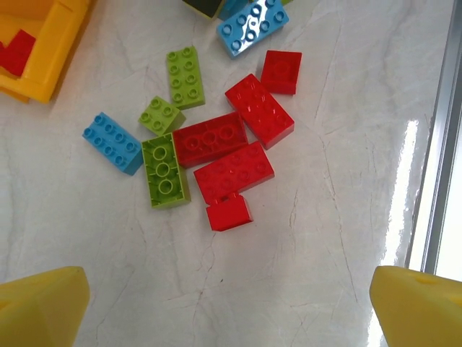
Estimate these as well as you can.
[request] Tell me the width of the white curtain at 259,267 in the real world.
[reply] I don't see a white curtain.
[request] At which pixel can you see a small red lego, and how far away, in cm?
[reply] 229,211, 22.4 centimetres
